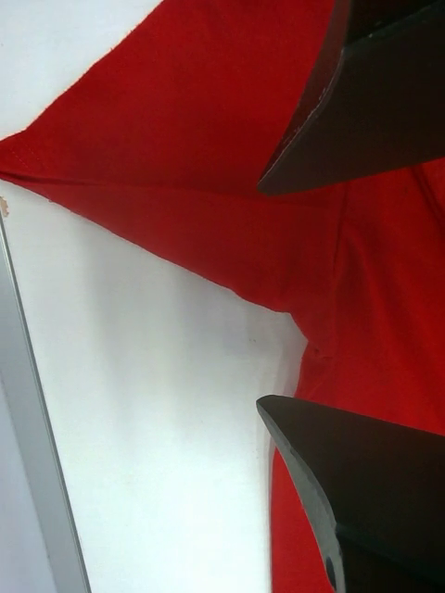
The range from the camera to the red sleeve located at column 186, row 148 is 170 mm.
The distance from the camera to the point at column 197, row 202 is 176 mm.
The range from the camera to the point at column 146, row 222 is 179 mm.
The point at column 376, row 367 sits 201 mm from the camera.
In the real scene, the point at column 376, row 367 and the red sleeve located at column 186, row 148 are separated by 153 mm, point to point.
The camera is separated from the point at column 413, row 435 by 112 mm.
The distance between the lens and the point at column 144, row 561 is 243 mm.
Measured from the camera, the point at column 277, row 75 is 162 mm away.
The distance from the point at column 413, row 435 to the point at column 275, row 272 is 95 mm.
